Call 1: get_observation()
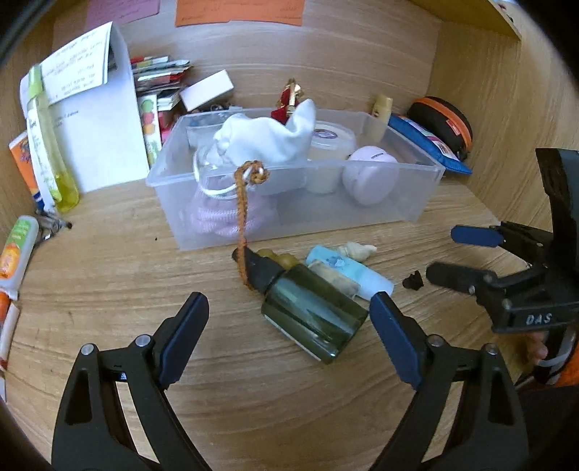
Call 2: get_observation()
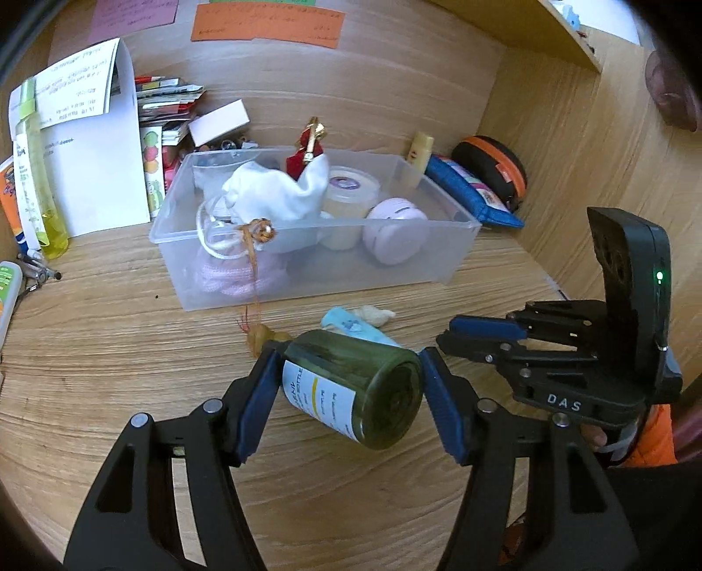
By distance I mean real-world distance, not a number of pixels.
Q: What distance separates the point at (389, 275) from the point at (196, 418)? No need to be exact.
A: 195 mm.
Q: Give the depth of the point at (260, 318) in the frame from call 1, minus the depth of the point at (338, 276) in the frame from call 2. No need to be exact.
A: -74 mm.
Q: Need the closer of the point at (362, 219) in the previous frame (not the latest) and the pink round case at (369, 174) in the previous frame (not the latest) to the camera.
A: The pink round case at (369, 174) in the previous frame (not the latest).
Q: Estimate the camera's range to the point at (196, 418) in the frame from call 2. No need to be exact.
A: 65 mm.
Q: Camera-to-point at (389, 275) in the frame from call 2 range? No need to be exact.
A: 235 mm.
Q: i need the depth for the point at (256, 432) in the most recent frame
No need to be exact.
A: 76 mm.
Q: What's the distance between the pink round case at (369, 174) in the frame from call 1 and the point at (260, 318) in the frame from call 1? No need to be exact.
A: 135 mm.
